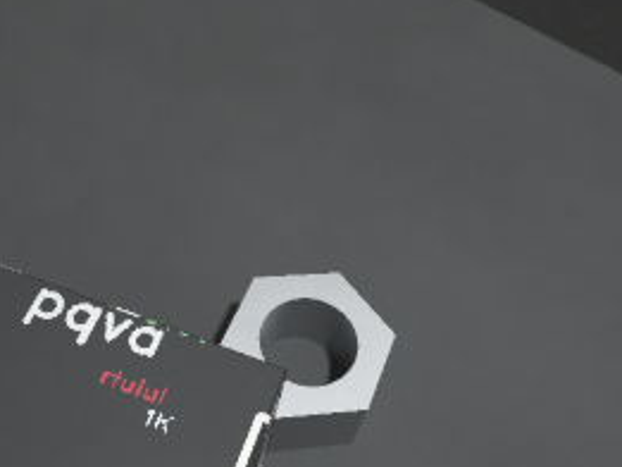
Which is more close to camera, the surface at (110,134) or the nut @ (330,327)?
the nut @ (330,327)
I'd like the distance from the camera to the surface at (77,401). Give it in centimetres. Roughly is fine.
around 18 cm
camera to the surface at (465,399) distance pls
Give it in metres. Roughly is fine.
around 0.26 m
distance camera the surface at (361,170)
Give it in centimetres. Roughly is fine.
around 30 cm
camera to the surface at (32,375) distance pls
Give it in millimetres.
around 183 mm
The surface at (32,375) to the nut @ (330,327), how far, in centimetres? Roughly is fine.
around 9 cm
